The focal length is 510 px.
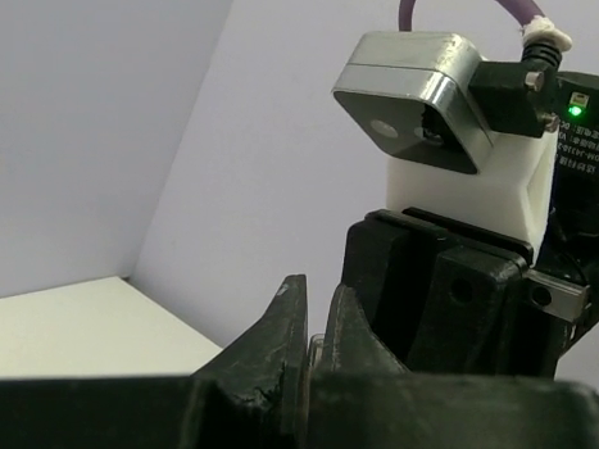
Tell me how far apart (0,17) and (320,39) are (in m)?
0.44

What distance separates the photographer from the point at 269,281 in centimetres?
88.9

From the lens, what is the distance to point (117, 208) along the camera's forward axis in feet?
2.95

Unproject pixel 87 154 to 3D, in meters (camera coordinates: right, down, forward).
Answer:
(-0.314, -0.104, 0.783)

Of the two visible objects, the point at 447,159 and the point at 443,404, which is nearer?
the point at 443,404

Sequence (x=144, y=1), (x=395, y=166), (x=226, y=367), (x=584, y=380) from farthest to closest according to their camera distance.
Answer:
(x=144, y=1)
(x=584, y=380)
(x=395, y=166)
(x=226, y=367)

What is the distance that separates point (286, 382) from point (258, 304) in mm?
835

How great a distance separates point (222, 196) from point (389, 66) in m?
0.79

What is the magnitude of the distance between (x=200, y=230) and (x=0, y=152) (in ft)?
1.17

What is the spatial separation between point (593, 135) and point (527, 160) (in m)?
0.06

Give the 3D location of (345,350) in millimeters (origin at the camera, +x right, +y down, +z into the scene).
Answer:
(9, 23, 92)

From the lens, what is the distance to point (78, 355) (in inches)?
27.66

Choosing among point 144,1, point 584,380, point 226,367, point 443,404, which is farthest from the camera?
point 144,1

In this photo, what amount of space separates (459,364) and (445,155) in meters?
0.06

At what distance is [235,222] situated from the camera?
35.97 inches

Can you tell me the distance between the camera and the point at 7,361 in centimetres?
64.0

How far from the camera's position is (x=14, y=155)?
0.69 meters

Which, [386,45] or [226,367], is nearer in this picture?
[226,367]

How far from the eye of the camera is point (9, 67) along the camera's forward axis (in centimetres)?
62.1

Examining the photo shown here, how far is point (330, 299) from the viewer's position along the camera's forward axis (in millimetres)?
841

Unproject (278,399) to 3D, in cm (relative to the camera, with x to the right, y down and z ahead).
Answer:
(-0.3, 2.5, 7.0)

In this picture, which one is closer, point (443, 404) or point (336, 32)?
point (443, 404)

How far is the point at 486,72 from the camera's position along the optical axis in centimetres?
13.4
